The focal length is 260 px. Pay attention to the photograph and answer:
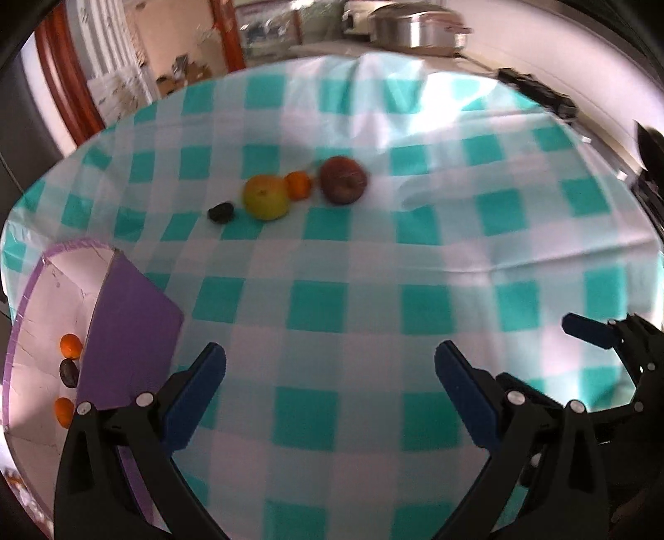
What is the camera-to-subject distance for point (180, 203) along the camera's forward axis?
1.110 feet

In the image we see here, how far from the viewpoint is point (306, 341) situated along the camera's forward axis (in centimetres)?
22.7

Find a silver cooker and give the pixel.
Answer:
(415, 27)

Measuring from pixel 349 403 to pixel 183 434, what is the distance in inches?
6.25

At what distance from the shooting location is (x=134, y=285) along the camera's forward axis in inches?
6.69

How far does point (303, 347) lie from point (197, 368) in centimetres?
14.9

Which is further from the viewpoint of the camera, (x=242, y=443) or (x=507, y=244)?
(x=507, y=244)

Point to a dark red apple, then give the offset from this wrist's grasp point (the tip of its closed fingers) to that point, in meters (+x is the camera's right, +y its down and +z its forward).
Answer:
[344,180], offset (0.015, -0.144, 0.154)

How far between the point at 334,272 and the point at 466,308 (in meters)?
0.142

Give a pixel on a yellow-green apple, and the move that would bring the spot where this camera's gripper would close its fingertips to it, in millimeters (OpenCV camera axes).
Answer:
(265, 197), offset (-74, -121, 143)

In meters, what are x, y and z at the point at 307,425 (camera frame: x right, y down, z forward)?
(-0.020, 0.126, 0.187)

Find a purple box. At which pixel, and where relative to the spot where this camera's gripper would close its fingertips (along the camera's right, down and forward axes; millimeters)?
(133, 332), offset (-168, 14, 34)

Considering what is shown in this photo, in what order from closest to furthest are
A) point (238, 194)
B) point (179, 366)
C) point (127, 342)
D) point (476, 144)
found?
point (127, 342)
point (179, 366)
point (476, 144)
point (238, 194)

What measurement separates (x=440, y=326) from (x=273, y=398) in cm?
16.8

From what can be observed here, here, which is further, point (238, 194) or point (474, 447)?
point (238, 194)

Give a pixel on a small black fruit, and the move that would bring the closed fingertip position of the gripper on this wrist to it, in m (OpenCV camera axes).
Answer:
[220,212], offset (-0.143, -0.115, 0.172)

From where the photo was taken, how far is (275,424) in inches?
7.37

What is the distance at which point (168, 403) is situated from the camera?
0.200 feet

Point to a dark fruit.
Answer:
[69, 372]

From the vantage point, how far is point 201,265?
0.282 metres

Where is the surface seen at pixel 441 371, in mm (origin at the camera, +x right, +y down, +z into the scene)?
(49, 43, 100)

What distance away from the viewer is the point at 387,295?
0.248 m

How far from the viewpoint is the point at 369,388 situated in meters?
0.202
